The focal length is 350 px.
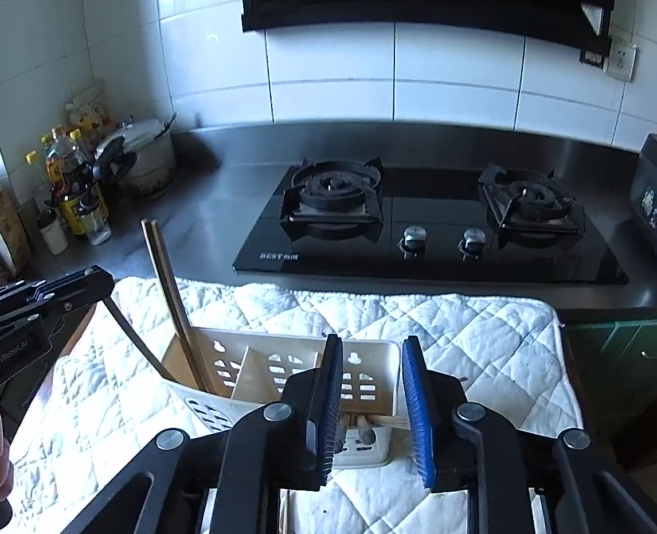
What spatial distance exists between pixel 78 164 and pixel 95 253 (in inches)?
8.84

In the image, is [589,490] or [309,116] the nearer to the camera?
[589,490]

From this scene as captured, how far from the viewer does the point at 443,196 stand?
2.490ft

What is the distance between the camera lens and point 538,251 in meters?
0.582

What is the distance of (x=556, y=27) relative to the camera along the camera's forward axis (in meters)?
0.542

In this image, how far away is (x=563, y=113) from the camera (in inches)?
28.62

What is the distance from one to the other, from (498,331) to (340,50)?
0.736m

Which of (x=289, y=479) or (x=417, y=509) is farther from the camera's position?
(x=417, y=509)

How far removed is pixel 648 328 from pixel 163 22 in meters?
1.394

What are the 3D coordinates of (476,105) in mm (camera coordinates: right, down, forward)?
(372, -417, 781)

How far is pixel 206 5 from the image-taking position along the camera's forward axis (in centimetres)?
71.3

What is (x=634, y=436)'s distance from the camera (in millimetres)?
712

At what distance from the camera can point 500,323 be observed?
436 millimetres

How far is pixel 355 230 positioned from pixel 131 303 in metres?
0.436

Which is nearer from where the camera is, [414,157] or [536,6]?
[536,6]

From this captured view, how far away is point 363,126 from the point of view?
33.80 inches

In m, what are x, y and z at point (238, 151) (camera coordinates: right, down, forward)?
(-0.265, -0.328, 0.956)
